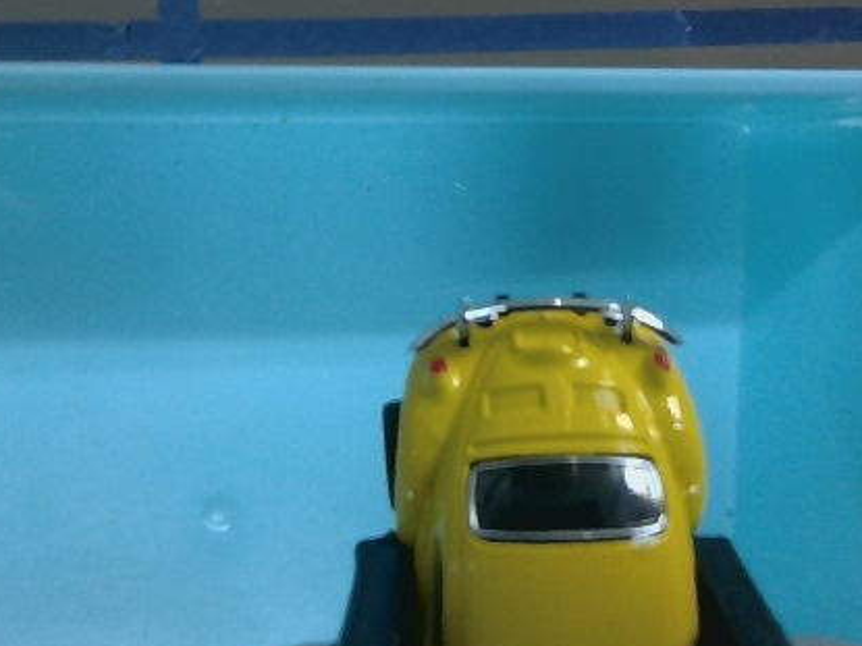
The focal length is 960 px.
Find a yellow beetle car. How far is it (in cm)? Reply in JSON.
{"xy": [553, 557], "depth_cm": 13.2}
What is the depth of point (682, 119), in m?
0.266
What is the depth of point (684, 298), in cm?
27.3
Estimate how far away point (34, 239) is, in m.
0.248
